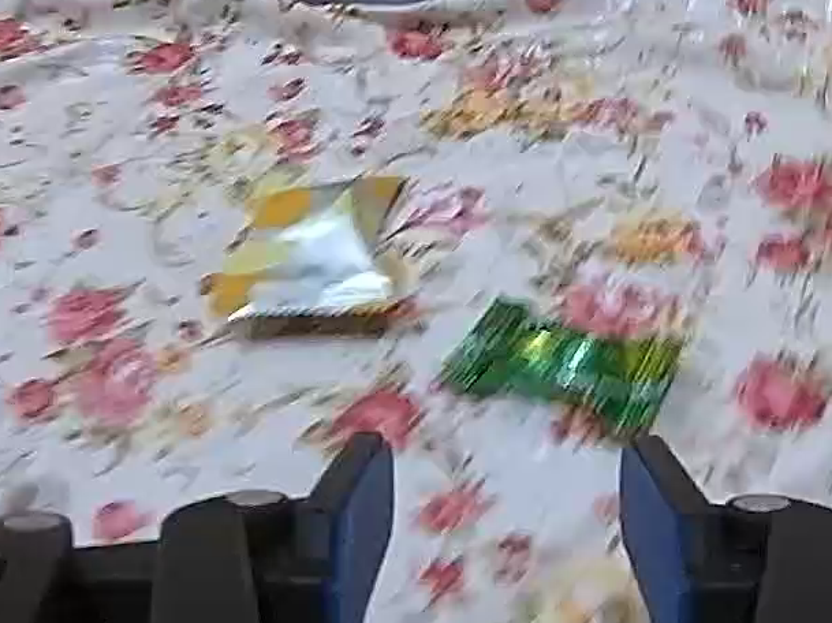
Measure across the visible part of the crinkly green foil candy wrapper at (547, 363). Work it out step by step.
True size ~ 5.9 cm
Endpoints: (460, 341), (667, 393)
Size in the image = sqrt((667 - 460)**2 + (393 - 341)**2) = 213 px
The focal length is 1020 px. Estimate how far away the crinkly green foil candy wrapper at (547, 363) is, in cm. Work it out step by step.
Distance from the camera = focal length * true size / size in the image = 1020 * 5.9 / 213 = 28.3 cm
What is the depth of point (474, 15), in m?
0.42
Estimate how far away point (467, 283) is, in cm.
31.2
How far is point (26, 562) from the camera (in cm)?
7.7
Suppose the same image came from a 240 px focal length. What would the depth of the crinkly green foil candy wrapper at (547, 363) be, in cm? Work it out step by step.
Distance from the camera = focal length * true size / size in the image = 240 * 5.9 / 213 = 6.6 cm
